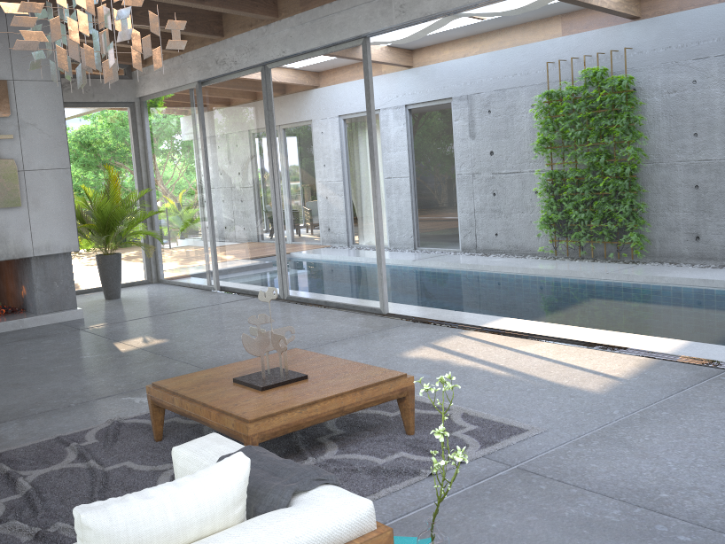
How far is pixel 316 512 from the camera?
223 centimetres

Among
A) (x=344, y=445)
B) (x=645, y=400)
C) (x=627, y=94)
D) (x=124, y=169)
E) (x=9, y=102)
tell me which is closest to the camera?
(x=344, y=445)

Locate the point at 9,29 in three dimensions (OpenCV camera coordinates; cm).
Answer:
(-377, -259, 833)

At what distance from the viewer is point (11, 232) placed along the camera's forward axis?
8.47 meters

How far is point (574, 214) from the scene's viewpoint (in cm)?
1051

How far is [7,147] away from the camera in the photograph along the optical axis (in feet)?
27.5

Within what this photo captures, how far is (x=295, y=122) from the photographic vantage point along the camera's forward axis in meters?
8.66

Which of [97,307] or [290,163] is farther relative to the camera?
[97,307]

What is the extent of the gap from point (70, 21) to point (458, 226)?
32.0 feet

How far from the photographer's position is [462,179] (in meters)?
12.5

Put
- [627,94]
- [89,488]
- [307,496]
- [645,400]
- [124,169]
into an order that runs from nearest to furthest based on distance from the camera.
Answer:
[307,496], [89,488], [645,400], [627,94], [124,169]

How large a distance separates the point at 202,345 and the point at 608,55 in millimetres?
6560

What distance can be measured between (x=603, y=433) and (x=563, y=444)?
25 cm

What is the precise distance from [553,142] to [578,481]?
7.93 m

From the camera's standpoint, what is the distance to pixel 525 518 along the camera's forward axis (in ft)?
10.6

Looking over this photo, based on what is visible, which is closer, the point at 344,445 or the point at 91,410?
the point at 344,445

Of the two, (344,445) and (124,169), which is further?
(124,169)

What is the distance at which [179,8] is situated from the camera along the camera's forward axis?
350 inches

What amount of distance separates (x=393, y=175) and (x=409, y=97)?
1384 mm

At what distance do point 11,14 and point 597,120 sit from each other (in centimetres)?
708

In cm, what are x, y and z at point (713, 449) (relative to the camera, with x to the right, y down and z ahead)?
(169, 86, 382)

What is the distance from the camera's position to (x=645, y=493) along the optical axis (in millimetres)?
3386

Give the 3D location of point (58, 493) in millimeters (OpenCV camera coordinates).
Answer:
(-1475, 1073, 3848)
